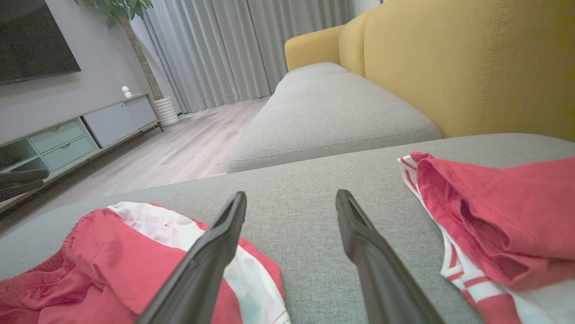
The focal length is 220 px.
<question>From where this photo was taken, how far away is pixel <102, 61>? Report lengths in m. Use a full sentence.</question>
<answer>Along the camera's viewing axis, pixel <102, 61> is 2.399 metres out.</answer>
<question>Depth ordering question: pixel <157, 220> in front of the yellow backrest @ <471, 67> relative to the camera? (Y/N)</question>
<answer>Y</answer>
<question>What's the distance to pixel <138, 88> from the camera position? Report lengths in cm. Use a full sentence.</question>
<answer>The range from the camera to pixel <138, 88> is 286.2 centimetres.</answer>
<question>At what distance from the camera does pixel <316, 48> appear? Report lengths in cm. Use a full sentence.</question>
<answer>Pixel <316, 48> has a depth from the camera of 239.3 centimetres.</answer>
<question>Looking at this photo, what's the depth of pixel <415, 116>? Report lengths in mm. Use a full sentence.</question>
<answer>From where the picture was taken, pixel <415, 116> is about 544 millimetres away.</answer>
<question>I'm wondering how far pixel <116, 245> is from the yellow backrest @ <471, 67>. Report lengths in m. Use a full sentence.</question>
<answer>The real-world distance between the yellow backrest @ <471, 67> and pixel <116, 245> is approximately 0.627 metres.</answer>
